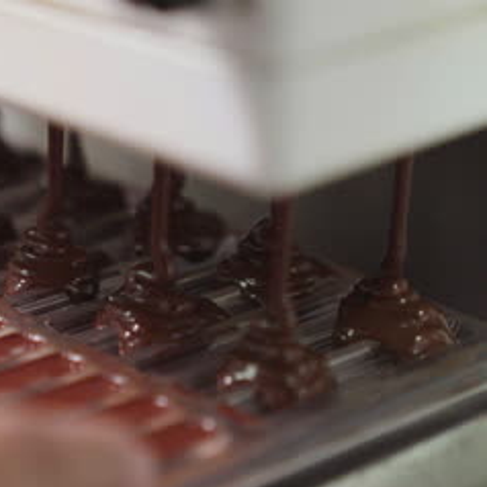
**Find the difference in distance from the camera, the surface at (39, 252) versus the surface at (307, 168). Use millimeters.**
145 mm

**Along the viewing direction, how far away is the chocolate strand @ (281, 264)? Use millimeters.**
652 mm

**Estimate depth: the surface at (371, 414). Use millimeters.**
644 mm

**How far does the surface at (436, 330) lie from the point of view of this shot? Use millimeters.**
681 mm

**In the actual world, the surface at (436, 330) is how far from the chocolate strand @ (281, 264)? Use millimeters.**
61 mm

